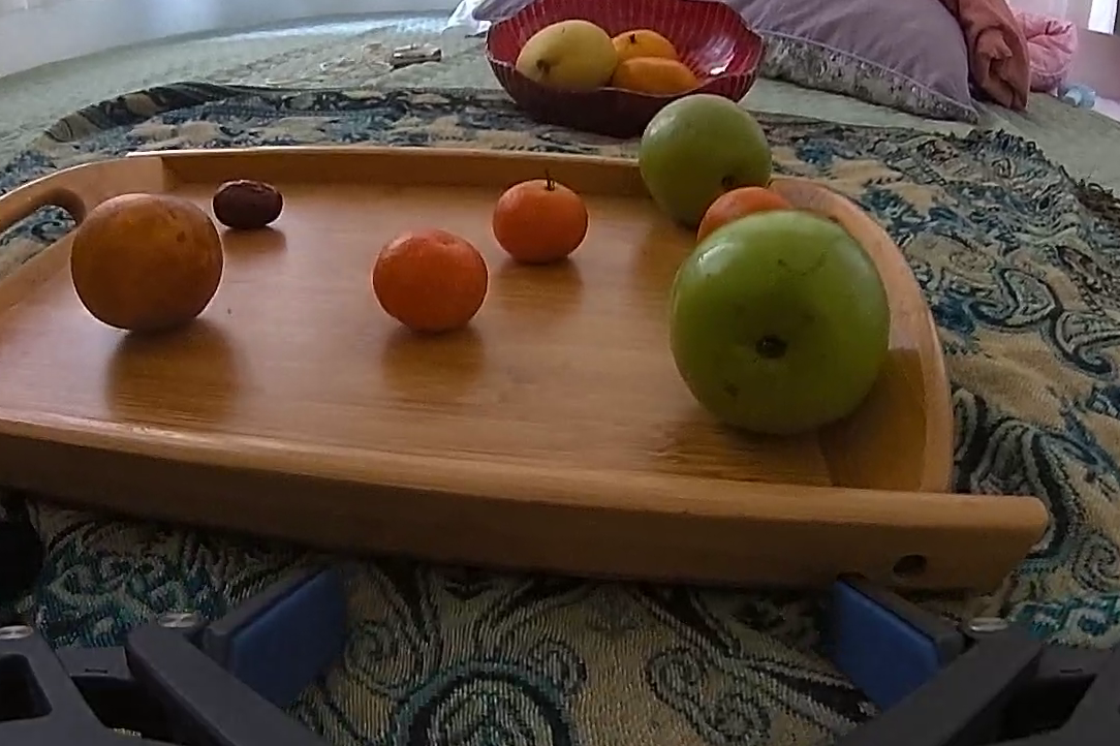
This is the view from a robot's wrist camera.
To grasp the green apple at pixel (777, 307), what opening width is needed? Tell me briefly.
roughly 0.054 meters

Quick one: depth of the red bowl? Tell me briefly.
Roughly 0.583 meters from the viewpoint.

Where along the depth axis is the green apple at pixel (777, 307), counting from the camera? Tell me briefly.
That's 0.172 meters.

